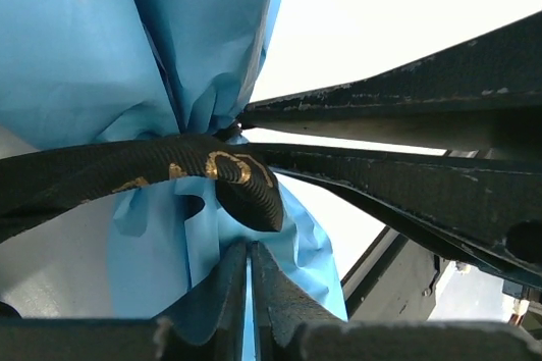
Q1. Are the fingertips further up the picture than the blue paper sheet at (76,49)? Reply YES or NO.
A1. NO

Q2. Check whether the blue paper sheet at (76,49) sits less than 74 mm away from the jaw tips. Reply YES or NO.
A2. NO

